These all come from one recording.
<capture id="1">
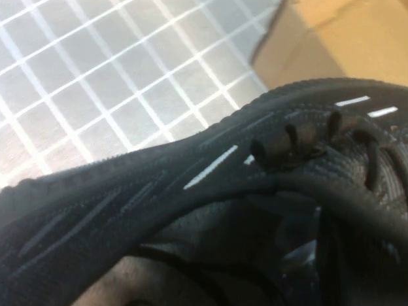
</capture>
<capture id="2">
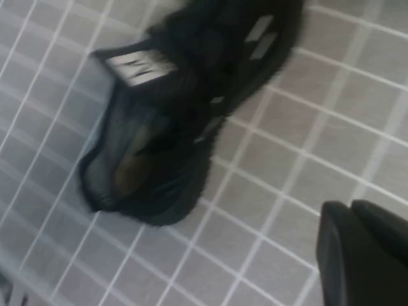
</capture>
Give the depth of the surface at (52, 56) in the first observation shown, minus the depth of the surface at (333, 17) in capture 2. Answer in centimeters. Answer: 9.8 cm
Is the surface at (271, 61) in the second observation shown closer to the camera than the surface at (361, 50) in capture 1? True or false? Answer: true
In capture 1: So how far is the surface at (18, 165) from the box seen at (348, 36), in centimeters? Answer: 36.5 cm
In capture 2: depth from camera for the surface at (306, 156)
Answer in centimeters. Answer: 31.5 cm
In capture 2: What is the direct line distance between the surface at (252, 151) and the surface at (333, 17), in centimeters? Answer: 13.1 cm
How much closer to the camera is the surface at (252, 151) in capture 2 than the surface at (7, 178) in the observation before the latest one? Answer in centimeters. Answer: 5.7 cm
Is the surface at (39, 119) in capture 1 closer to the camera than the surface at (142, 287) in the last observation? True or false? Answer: false
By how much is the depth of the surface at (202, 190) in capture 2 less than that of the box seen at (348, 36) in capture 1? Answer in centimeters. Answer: 8.0 cm
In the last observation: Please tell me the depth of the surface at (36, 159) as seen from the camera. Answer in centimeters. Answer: 40.9 cm
